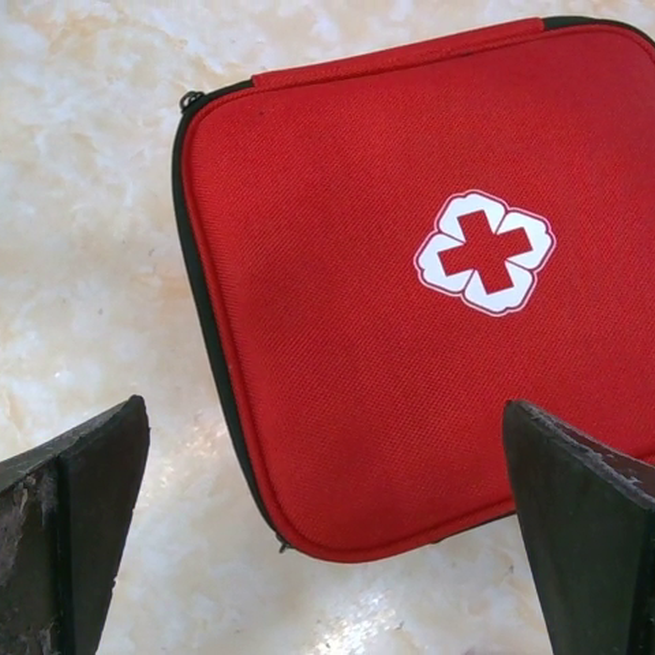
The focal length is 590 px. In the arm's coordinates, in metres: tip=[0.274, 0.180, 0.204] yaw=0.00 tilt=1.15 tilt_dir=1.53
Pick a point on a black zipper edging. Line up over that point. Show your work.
Black zipper edging: pixel (197, 101)
Going straight down, the gripper lands at: (308, 445)
Error right in the image ≈ -0.057 m
Error up in the image ≈ 0.162 m
Image right, in the arm's axes = (cos(yaw), sin(yaw)) = (cos(0.00), sin(0.00)) = (1.000, 0.000)
Image up, in the arm's axes = (-sin(yaw), cos(yaw)) = (0.000, 1.000)
Move = error right × image right + error up × image up = -0.057 × (1.000, 0.000) + 0.162 × (0.000, 1.000) = (-0.057, 0.162) m
Target = tip + move = (0.274, 0.180) + (-0.057, 0.162) = (0.217, 0.342) m
Distance to move = √((-0.057)² + 0.162²) = 0.172 m
Lined up already (within 0.02 m)? 0.172 ≥ 0.02, so no
